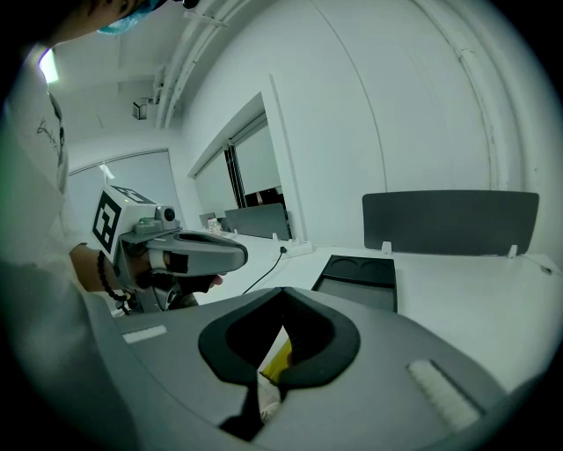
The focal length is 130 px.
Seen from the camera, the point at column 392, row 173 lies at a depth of 1.5 feet.
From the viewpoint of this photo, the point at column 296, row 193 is 2.5 feet away.
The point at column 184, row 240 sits 0.4 feet from the camera.
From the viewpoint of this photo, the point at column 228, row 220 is 4.3 feet away.
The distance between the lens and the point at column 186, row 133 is 5.6 feet.
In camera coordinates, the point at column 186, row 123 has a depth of 5.4 feet.
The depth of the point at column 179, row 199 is 6.7 feet.
